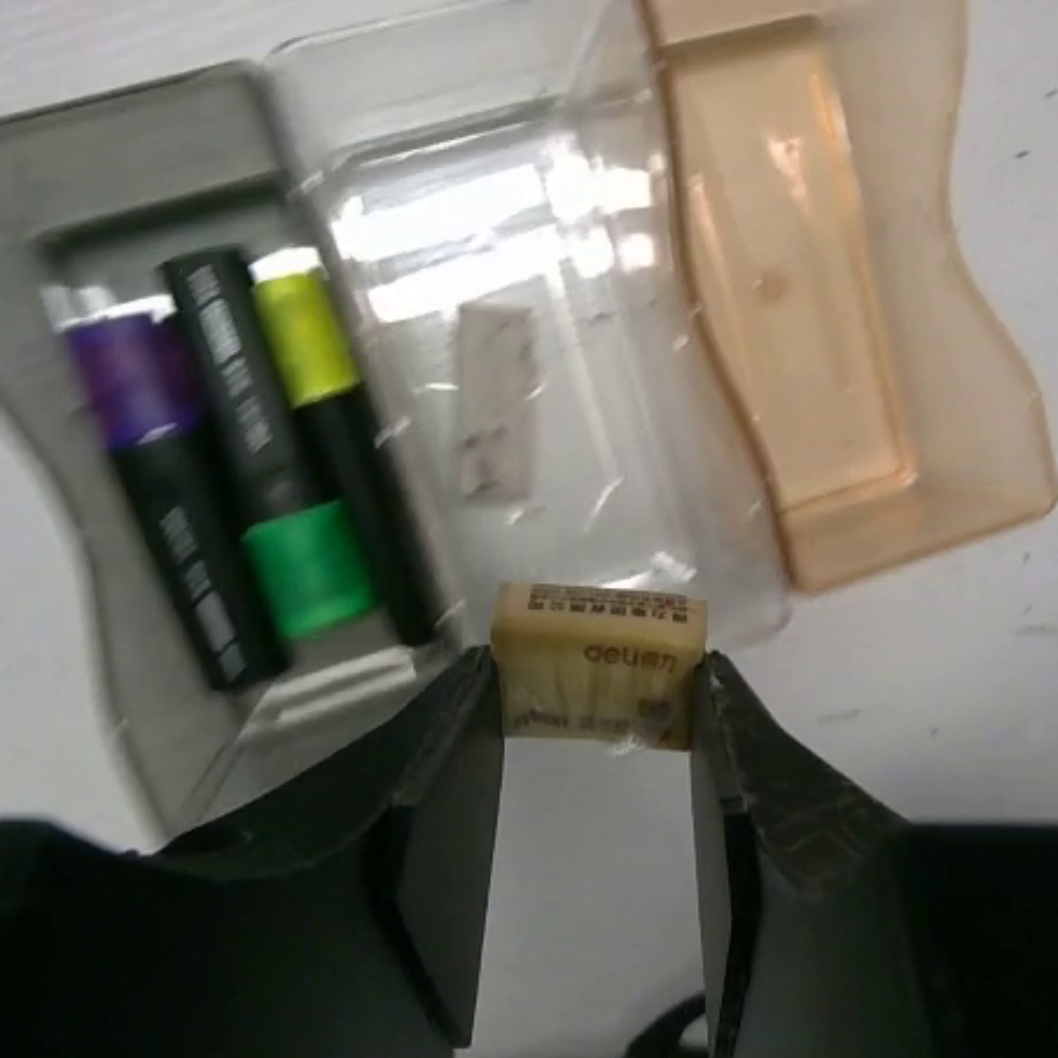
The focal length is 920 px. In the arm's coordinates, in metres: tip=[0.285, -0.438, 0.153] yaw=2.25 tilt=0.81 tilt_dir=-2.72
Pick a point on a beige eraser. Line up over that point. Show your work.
Beige eraser: at (599, 664)
Spot straight below the gripper: (598, 672)
Offset right in the image ≈ -0.002 m
Offset up in the image ≈ 0.003 m
Image right, in the arm's axes = (cos(yaw), sin(yaw)) = (cos(2.25), sin(2.25)) = (-0.628, 0.778)
Image up, in the arm's axes = (-sin(yaw), cos(yaw)) = (-0.778, -0.628)
Move = offset right × image right + offset up × image up = -0.002 × (-0.628, 0.778) + 0.003 × (-0.778, -0.628) = (-0.001, -0.003) m
Goal = tip + move = (0.285, -0.438) + (-0.001, -0.003) = (0.284, -0.441) m
Length of the move = √((-0.001)² + (-0.003)²) = 0.003 m
Lined up before the move (within 0.02 m)? 0.003 < 0.02, so yes
